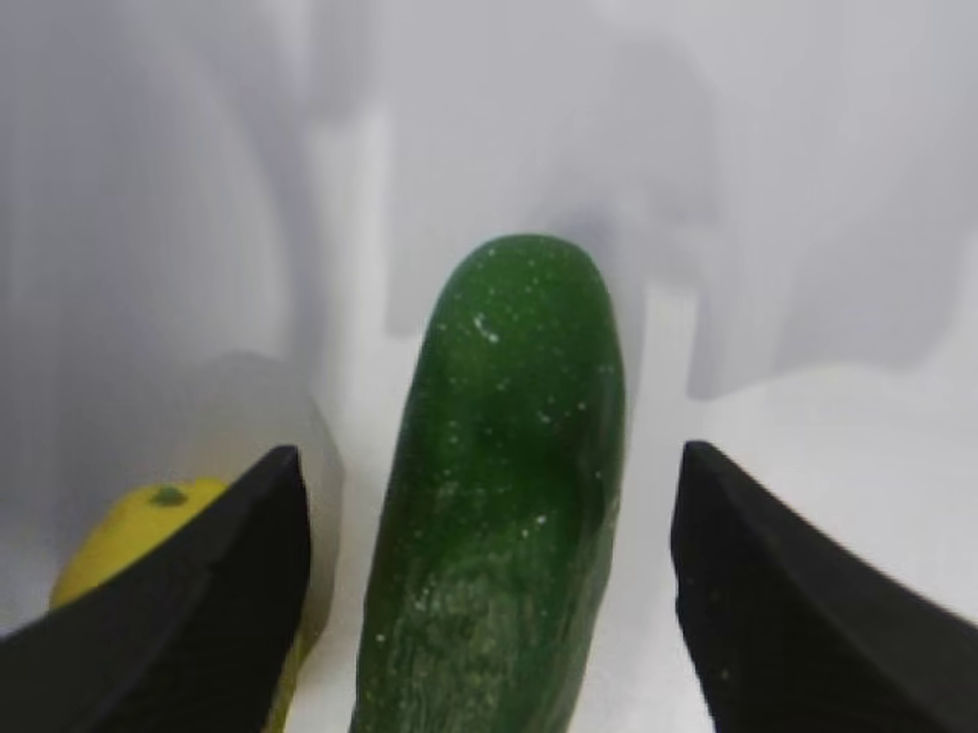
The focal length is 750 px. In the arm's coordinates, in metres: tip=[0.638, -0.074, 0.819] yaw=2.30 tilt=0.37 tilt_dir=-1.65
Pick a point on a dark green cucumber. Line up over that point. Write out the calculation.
Dark green cucumber: pixel (500, 507)
Going straight down, the gripper lands at: (485, 496)
Offset right in the picture ≈ 0.003 m
Offset up in the picture ≈ -0.001 m
Picture right, in the arm's axes = (cos(yaw), sin(yaw)) = (cos(2.30), sin(2.30)) = (-0.666, 0.746)
Picture up, in the arm's axes = (-sin(yaw), cos(yaw)) = (-0.746, -0.666)
Move = offset right × picture right + offset up × picture up = 0.003 × (-0.666, 0.746) + (-0.001) × (-0.746, -0.666) = (-0.001, 0.003) m
New position = tip + move = (0.638, -0.074) + (-0.001, 0.003) = (0.637, -0.071) m
Distance to move = √((-0.001)² + 0.003²) = 0.003 m
Lined up already (within 0.02 m)? 0.003 < 0.02, so yes
